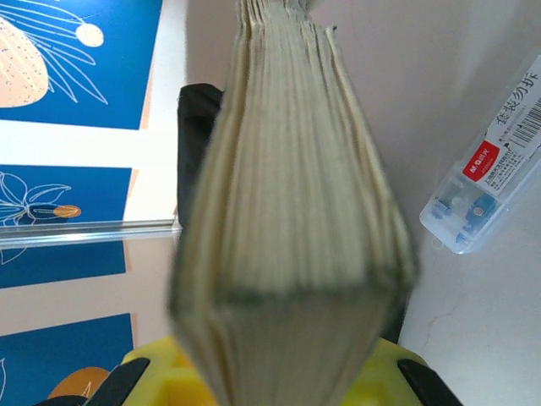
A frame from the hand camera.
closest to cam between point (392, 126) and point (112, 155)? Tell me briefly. Point (392, 126) is closest.
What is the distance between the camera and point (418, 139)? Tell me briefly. It's 0.260 metres away.
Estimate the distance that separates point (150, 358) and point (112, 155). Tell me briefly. Approximately 0.711 metres.
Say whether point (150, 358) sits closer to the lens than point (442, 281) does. yes
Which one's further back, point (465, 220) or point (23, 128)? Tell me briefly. Point (23, 128) is the farther one.
